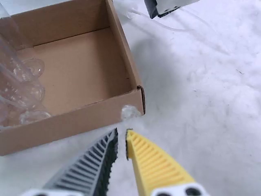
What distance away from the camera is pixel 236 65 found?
0.239 meters

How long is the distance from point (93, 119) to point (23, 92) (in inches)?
4.52

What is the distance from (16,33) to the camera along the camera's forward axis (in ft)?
0.828

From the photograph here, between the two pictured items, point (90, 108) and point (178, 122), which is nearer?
point (90, 108)

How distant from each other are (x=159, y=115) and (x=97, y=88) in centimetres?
8.7

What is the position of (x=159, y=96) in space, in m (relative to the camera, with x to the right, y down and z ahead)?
(0.035, -0.003, 0.225)

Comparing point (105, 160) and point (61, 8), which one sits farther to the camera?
point (61, 8)

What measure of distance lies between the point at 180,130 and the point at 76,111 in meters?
0.112

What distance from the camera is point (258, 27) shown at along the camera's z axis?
265 millimetres

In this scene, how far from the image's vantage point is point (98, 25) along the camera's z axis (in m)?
0.279

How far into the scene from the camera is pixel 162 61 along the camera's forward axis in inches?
9.73

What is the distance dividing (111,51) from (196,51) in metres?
0.119

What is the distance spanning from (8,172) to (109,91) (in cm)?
13.9

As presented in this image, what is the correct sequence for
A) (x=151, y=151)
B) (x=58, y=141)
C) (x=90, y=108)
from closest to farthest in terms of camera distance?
(x=151, y=151)
(x=90, y=108)
(x=58, y=141)

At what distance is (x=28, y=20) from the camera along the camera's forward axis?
248 mm

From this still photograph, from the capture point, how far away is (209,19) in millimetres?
277

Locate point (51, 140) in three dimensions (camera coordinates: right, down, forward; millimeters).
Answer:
(-86, 45, 200)

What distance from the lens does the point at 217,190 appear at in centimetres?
16.9

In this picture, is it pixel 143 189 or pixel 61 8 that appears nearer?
pixel 143 189

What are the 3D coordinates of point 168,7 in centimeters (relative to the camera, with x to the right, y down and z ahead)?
(3.5, -8.4, 17.2)

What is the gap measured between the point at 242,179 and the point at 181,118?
0.264 ft

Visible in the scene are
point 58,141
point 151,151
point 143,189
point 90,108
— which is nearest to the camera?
point 143,189

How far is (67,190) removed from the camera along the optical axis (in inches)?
3.06
